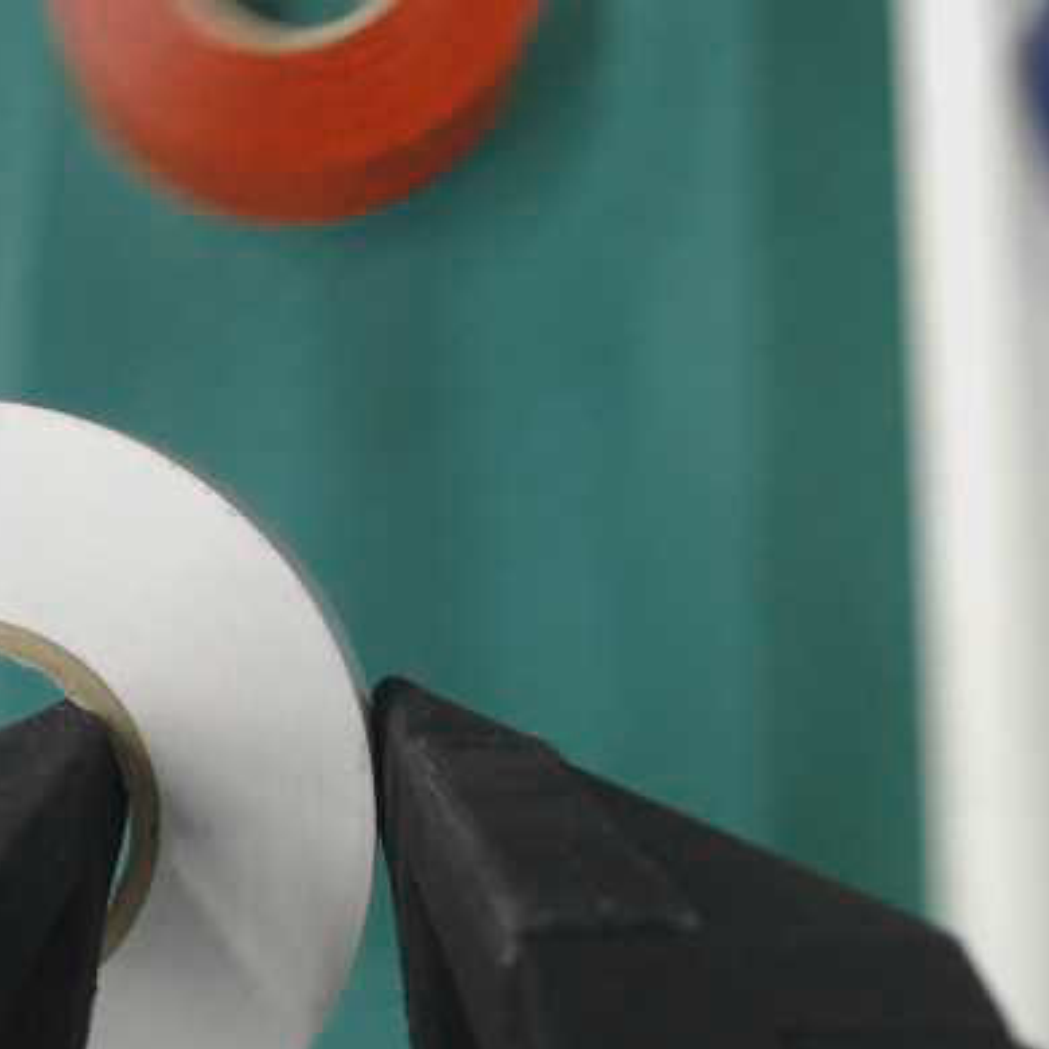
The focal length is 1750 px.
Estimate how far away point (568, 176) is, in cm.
27.4
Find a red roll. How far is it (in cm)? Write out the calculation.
Position in the image: (275, 122)
Edges: (92, 111), (496, 111)
Size in the image = 496 - 92 = 404 px
Actual size ≈ 6.2 cm
Distance from the camera = focal length · actual size / size in the image = 1750 · 6.2 / 404 = 26.9 cm
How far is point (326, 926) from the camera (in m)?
0.15
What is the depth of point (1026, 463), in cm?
26.3
